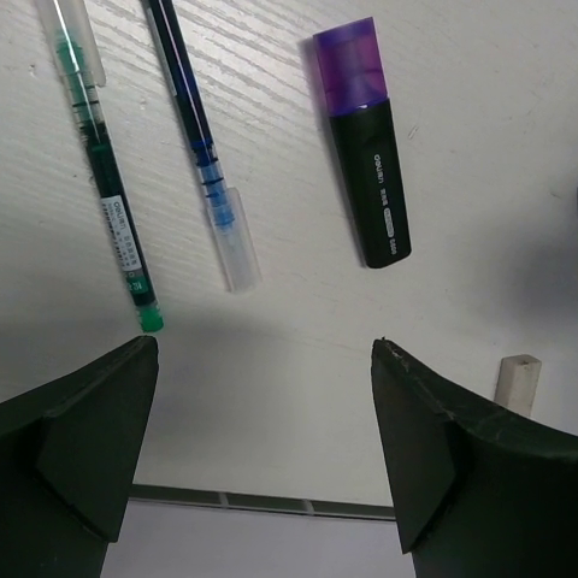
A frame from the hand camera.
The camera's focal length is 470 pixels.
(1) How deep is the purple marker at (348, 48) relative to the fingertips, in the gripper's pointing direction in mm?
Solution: 111
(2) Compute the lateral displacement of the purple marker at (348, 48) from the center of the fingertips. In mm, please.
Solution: right: 32
